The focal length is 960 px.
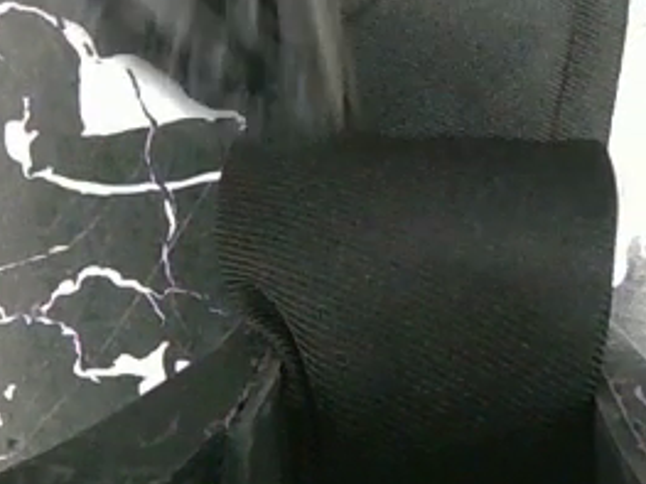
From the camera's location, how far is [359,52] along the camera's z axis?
153 millimetres

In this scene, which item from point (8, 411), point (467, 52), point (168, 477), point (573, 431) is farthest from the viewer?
point (8, 411)

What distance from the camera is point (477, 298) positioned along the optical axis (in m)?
0.111

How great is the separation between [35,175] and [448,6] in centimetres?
7.3

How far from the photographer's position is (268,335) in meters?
0.120

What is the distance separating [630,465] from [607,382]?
0.022m

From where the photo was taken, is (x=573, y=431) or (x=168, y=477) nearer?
(x=168, y=477)

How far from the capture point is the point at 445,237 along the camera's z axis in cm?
11.4

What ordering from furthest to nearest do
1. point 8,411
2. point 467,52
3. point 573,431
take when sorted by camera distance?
1. point 8,411
2. point 467,52
3. point 573,431

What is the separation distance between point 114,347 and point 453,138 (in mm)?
68

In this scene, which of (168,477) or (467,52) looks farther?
(467,52)

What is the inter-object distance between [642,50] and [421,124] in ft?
0.121

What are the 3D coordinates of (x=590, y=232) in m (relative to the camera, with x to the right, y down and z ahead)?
(0.031, -0.001, 0.110)

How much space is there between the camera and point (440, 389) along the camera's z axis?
0.376 feet

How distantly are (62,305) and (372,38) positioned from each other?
0.067 meters

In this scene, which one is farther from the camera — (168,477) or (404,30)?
(404,30)

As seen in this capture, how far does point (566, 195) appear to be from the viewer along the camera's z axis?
11.4 centimetres

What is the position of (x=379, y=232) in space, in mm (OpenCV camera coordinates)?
(7, -1, 117)

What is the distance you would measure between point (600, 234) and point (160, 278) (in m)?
0.079

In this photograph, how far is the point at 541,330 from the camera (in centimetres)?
10.9

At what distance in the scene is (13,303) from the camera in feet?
0.550

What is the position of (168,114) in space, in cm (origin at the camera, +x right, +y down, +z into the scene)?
(-2.5, -2.1, 15.9)

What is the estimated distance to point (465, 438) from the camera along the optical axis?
116 mm
